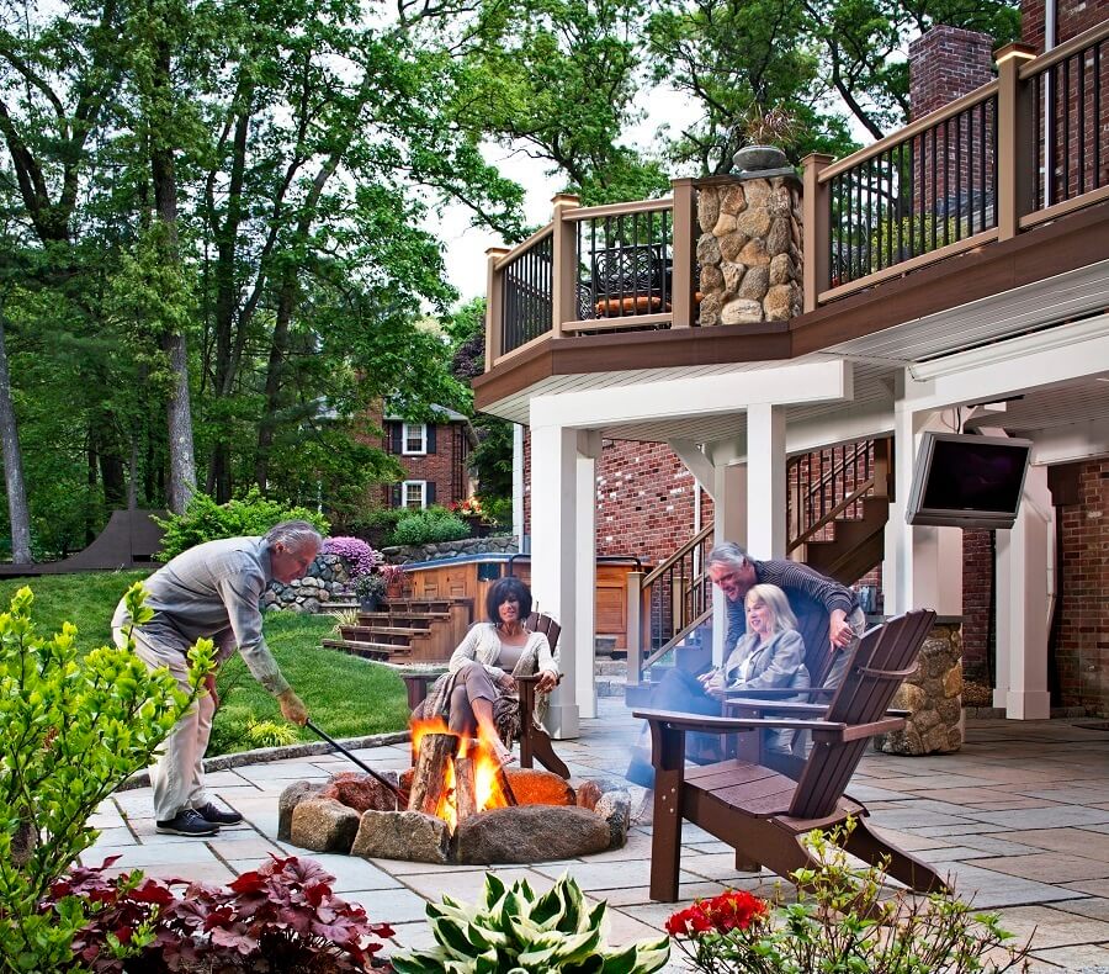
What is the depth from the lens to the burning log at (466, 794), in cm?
567.2
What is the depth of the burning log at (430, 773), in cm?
572.7
